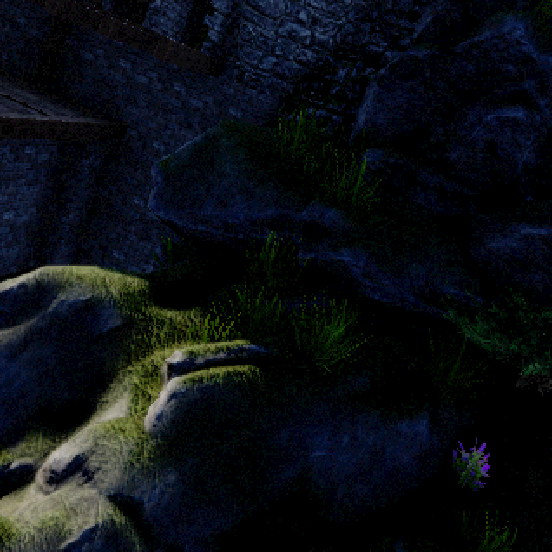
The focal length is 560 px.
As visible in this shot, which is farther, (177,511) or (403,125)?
(403,125)

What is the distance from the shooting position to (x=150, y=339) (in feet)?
22.7

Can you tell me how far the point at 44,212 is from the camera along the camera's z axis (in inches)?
533

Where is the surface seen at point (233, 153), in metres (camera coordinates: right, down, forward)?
(-0.67, -2.03, 8.95)

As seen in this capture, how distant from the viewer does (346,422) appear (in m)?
6.36

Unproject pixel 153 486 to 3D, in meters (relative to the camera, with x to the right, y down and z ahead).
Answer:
(-1.12, 1.93, 5.70)

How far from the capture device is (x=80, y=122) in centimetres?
1171

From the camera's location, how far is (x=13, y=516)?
5576 millimetres

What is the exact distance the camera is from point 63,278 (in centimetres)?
709

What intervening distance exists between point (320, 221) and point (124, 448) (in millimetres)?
3871

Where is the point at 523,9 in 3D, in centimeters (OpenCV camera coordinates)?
(440, -474, 898)

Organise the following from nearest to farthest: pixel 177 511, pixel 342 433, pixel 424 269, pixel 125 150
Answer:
pixel 177 511 → pixel 342 433 → pixel 424 269 → pixel 125 150

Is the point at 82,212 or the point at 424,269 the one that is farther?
the point at 82,212

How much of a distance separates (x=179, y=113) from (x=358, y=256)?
24.9 ft

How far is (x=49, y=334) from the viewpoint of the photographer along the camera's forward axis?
6.86 meters

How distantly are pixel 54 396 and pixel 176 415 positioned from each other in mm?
1603

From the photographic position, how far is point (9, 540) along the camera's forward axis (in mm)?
5320

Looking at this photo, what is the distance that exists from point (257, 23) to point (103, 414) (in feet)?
31.6

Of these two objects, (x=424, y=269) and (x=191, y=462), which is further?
(x=424, y=269)

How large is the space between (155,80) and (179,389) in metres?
9.50

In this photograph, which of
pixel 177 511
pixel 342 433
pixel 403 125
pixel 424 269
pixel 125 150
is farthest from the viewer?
pixel 125 150

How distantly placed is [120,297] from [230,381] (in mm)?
1886

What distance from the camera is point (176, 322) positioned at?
712 cm
